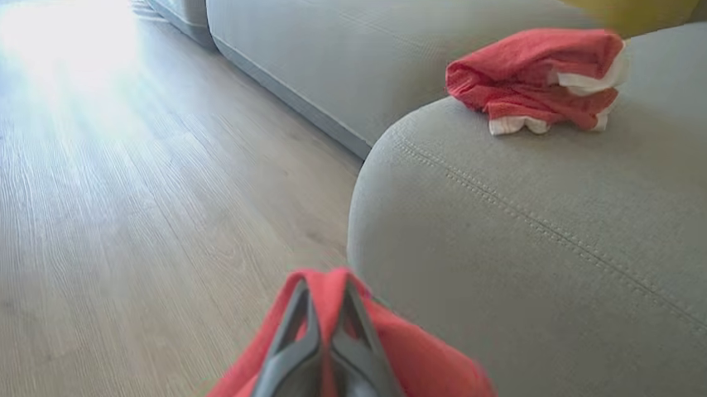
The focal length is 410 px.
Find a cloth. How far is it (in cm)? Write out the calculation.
Position in the image: (540, 79)
Opposite edges: (447, 84), (625, 77)
Apparent size = √((625 − 447)² + (84 − 77)²) = 178 px
Physical size ≈ 17.7 cm
Distance = focal length × physical size ÷ apparent size = 410 × 17.7 ÷ 178 = 40.8 cm
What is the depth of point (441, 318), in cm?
47.5
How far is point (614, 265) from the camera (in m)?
0.328
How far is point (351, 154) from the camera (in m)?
1.087
